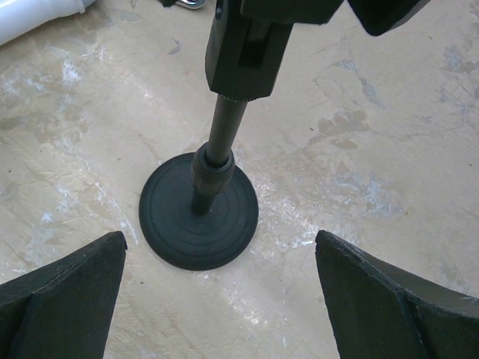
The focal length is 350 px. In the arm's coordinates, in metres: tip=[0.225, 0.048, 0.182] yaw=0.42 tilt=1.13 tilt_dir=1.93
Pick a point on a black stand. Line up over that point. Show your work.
Black stand: at (198, 210)
Where the gripper would land: (197, 286)
Offset right in the image ≈ -0.002 m
Offset up in the image ≈ 0.061 m
Image right, in the arm's axes = (cos(yaw), sin(yaw)) = (cos(0.42), sin(0.42)) = (0.913, 0.408)
Image up, in the arm's axes = (-sin(yaw), cos(yaw)) = (-0.408, 0.913)
Move = offset right · image right + offset up · image up = -0.002 · (0.913, 0.408) + 0.061 · (-0.408, 0.913) = (-0.027, 0.055) m
Target = tip + move = (0.225, 0.048) + (-0.027, 0.055) = (0.198, 0.103) m
Length of the move = √((-0.027)² + 0.055²) = 0.061 m
Lined up already (within 0.02 m)? 0.061 ≥ 0.02, so no
